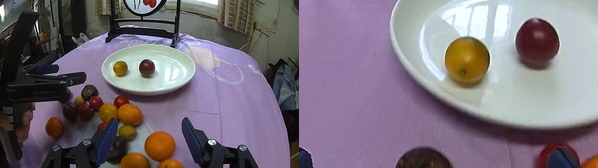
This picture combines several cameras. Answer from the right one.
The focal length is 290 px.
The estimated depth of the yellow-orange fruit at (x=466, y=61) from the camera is 22.9 cm.
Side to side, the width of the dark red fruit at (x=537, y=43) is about 4.2 cm.
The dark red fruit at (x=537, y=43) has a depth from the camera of 24.3 cm.
